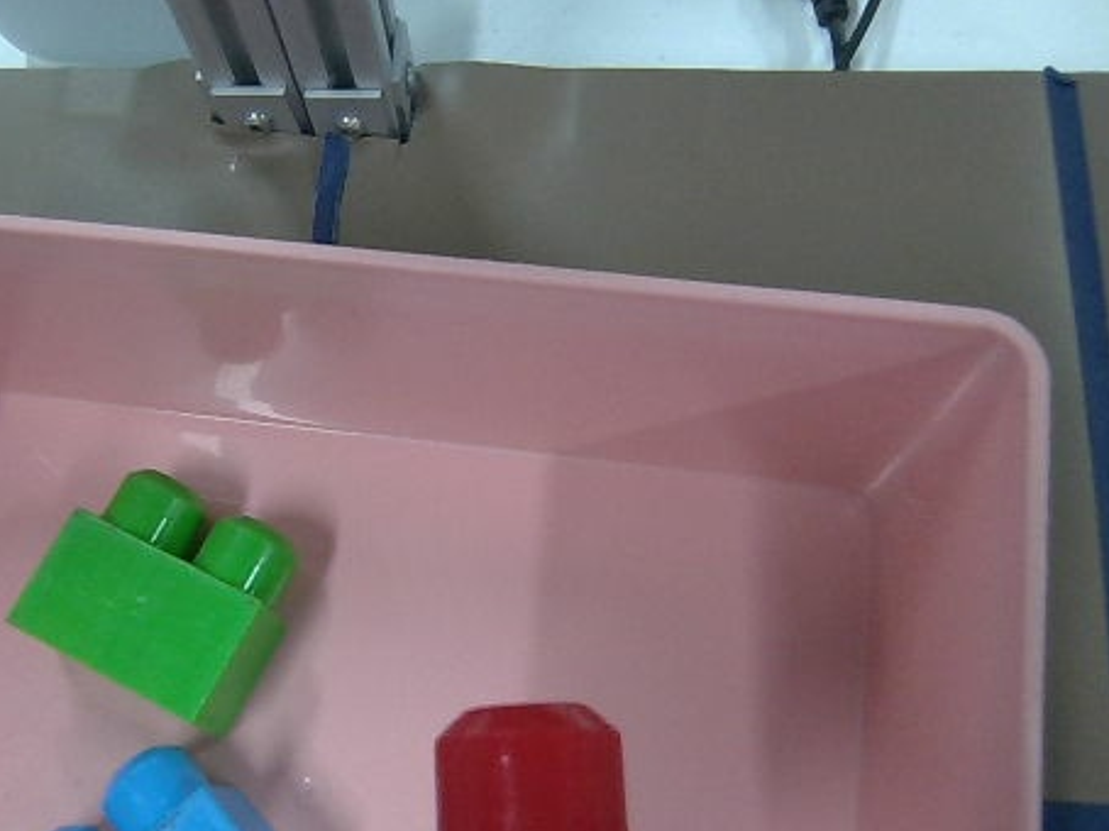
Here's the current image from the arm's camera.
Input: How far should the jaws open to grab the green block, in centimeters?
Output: 6.9 cm
